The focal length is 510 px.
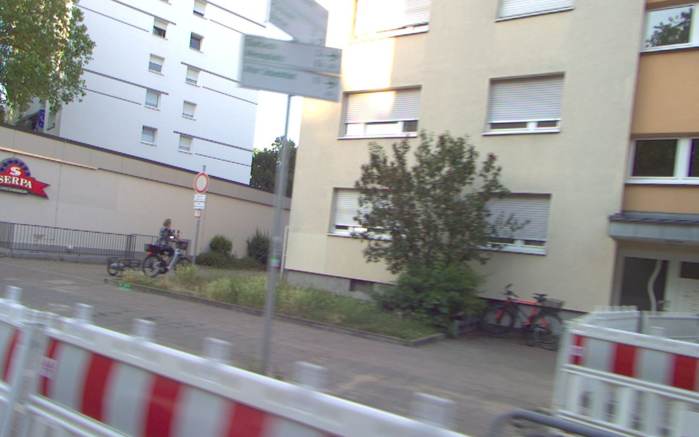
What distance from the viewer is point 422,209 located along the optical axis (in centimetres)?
1241

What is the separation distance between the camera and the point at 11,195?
17926 millimetres

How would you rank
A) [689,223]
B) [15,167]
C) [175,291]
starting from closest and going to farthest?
1. [689,223]
2. [175,291]
3. [15,167]

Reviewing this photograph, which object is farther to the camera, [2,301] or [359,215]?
[359,215]

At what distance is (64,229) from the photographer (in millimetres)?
19693

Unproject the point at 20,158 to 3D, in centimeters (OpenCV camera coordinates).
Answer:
(-1218, -215, 1816)

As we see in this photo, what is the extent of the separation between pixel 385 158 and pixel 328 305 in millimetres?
3601

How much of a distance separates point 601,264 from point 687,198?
2.07 metres

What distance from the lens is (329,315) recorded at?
33.0 feet

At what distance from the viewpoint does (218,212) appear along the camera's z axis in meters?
27.1

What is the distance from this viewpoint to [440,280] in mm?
10938

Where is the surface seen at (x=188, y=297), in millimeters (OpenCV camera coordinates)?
(-3633, 1709, 11195)

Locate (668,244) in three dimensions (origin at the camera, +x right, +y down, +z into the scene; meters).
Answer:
(6.70, 0.55, 11.54)

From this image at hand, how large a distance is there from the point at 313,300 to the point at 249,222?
19608 millimetres

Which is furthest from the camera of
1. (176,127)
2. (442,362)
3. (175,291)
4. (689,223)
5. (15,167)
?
(176,127)

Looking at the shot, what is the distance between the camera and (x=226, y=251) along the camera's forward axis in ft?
86.0

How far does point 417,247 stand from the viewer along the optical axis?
446 inches

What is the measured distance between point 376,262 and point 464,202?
2314mm

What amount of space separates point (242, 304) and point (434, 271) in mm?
4201

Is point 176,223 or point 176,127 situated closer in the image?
point 176,223

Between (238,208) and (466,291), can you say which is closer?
(466,291)

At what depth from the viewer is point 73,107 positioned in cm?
3624

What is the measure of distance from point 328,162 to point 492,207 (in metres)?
4.95
